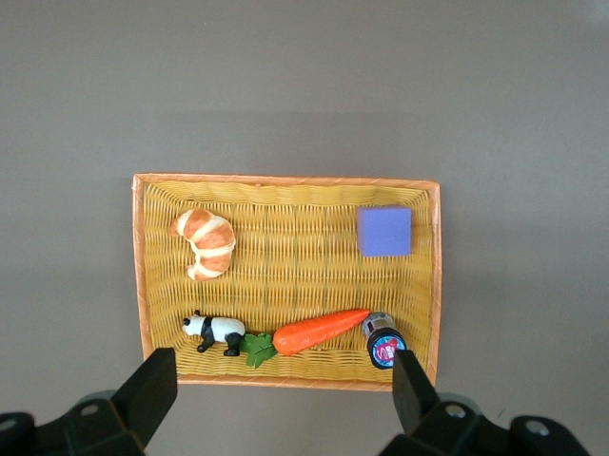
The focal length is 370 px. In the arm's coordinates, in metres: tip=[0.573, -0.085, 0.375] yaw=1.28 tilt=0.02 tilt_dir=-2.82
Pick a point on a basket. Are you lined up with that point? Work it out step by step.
Basket: at (299, 268)
Where the gripper would land: (304, 256)
Error right in the picture ≈ -0.007 m
Error up in the picture ≈ -0.017 m
Picture right, in the arm's axes = (cos(yaw), sin(yaw)) = (cos(1.28), sin(1.28)) = (0.287, 0.958)
Picture up, in the arm's axes = (-sin(yaw), cos(yaw)) = (-0.958, 0.287)
Move = error right · picture right + error up · picture up = -0.007 · (0.287, 0.958) + (-0.017) · (-0.958, 0.287) = (0.014, -0.012) m
Goal = tip + move = (0.573, -0.085) + (0.014, -0.012) = (0.587, -0.097) m
Distance to move = √(0.014² + (-0.012)²) = 0.018 m
Lined up (within 0.02 m)? 0.018 < 0.02, so yes
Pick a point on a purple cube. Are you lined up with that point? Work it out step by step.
Purple cube: at (383, 227)
Where the gripper would land: (304, 256)
Error right in the picture ≈ 0.104 m
Error up in the picture ≈ 0.045 m
Picture right, in the arm's axes = (cos(yaw), sin(yaw)) = (cos(1.28), sin(1.28)) = (0.287, 0.958)
Picture up, in the arm's axes = (-sin(yaw), cos(yaw)) = (-0.958, 0.287)
Move = error right · picture right + error up · picture up = 0.104 · (0.287, 0.958) + 0.045 · (-0.958, 0.287) = (-0.013, 0.113) m
Goal = tip + move = (0.573, -0.085) + (-0.013, 0.113) = (0.560, 0.028) m
Distance to move = √((-0.013)² + 0.113²) = 0.114 m
Lined up (within 0.02 m)? 0.114 ≥ 0.02, so no
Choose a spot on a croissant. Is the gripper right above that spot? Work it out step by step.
Croissant: at (210, 235)
Where the gripper would land: (304, 256)
Error right in the picture ≈ -0.121 m
Error up in the picture ≈ 0.038 m
Picture right, in the arm's axes = (cos(yaw), sin(yaw)) = (cos(1.28), sin(1.28)) = (0.287, 0.958)
Picture up, in the arm's axes = (-sin(yaw), cos(yaw)) = (-0.958, 0.287)
Move = error right · picture right + error up · picture up = -0.121 · (0.287, 0.958) + 0.038 · (-0.958, 0.287) = (-0.071, -0.105) m
Goal = tip + move = (0.573, -0.085) + (-0.071, -0.105) = (0.502, -0.190) m
Distance to move = √((-0.071)² + (-0.105)²) = 0.127 m
Lined up (within 0.02 m)? 0.127 ≥ 0.02, so no
